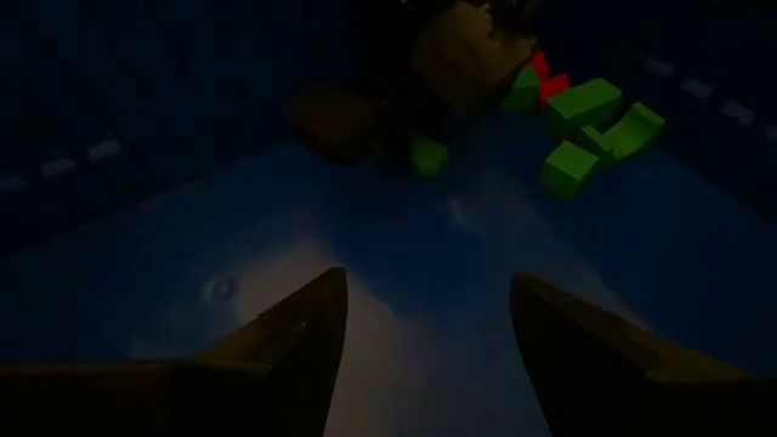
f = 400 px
After going 60 cm forward, am I still short of the red block at column 554, row 85? Yes or no? No
Out of the green block at column 571, row 163 and the greenish rectangular block at column 519, row 102, which is closer to the end effector? Reply in plain English. The answer is the green block.
Left/right offset of the red block at column 554, row 85 with respect to the end effector? [cm] Reply in plain English. 14.4 cm to the right, more or less.
